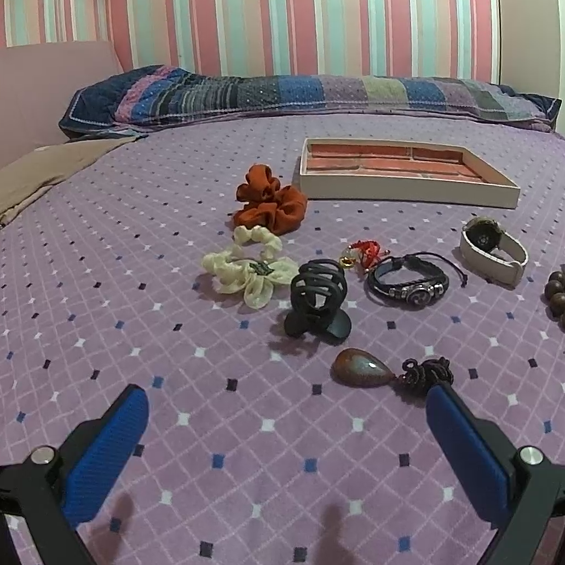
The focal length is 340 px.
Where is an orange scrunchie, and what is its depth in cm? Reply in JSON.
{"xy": [274, 206], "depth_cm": 34.3}
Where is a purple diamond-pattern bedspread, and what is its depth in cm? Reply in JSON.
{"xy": [277, 500], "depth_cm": 15.0}
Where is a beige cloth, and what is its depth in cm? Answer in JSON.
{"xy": [36, 174], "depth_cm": 68.6}
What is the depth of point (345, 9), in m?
1.35
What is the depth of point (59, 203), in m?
0.57
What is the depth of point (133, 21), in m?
1.37
